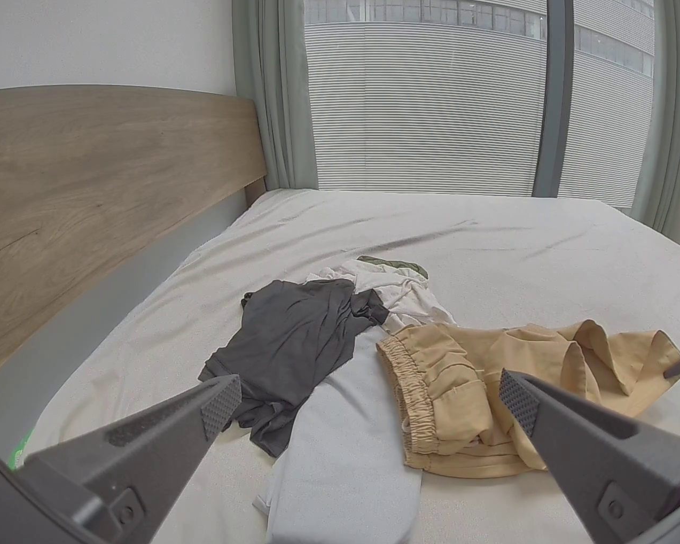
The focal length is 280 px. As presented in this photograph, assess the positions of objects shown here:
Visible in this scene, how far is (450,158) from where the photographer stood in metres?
1.394

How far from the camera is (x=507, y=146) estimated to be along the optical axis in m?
1.320

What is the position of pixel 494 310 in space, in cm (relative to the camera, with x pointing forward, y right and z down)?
(52.6, 31.9, 8.5)

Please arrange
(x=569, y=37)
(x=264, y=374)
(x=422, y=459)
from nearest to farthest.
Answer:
(x=422, y=459)
(x=264, y=374)
(x=569, y=37)

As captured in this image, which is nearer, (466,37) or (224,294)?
(224,294)

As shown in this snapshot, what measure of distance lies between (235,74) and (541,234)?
1523mm

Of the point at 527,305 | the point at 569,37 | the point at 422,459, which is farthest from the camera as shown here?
the point at 569,37

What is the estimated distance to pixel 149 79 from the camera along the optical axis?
607 millimetres

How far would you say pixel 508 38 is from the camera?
1.019m

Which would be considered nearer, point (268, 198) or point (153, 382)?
point (153, 382)

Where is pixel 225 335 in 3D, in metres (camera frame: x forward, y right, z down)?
(0.496, -0.212, 0.119)

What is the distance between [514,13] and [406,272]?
1.640 meters

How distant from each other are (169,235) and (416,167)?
1.250 meters

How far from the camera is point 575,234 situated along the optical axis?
2.657ft

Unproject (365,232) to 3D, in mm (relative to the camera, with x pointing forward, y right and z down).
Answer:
(879, 80, -125)

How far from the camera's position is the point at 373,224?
0.943 metres

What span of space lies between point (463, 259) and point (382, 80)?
1105mm

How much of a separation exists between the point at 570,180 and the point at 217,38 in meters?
2.022

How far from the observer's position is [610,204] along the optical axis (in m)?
1.289

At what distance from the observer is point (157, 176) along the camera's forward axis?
63.7 centimetres

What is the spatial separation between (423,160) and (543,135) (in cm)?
75.8

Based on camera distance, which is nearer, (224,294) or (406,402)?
(406,402)

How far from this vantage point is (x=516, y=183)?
1419 millimetres
